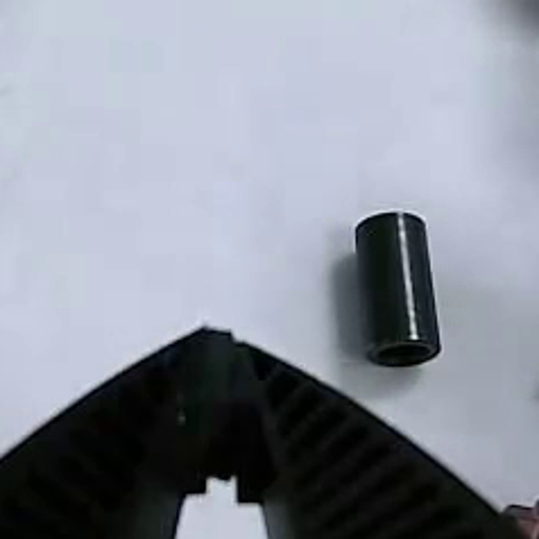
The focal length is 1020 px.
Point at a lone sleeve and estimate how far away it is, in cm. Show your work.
Pixel: (397, 288)
Endpoints: (388, 211), (406, 366)
Apparent span = √((406 − 388)² + (366 − 211)²) = 156 px
Physical span ≈ 3.9 cm
Distance from the camera = focal length × physical span / apparent span = 1020 × 3.9 / 156 = 25.5 cm
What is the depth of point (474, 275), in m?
0.263
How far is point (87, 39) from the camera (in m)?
0.310
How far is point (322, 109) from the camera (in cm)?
29.3
